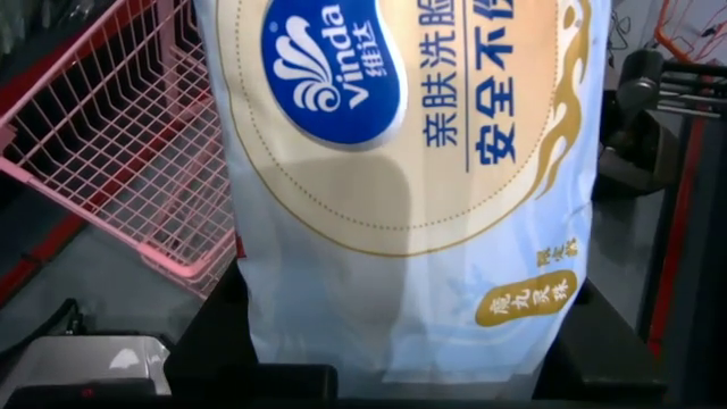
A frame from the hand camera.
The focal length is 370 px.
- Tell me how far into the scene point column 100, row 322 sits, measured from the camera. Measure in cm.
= 103.5
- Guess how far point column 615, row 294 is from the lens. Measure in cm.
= 126.3
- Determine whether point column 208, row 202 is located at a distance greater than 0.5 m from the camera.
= yes
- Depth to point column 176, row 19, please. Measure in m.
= 0.681
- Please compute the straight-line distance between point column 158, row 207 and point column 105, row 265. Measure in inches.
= 8.4
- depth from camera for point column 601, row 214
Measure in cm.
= 130.9
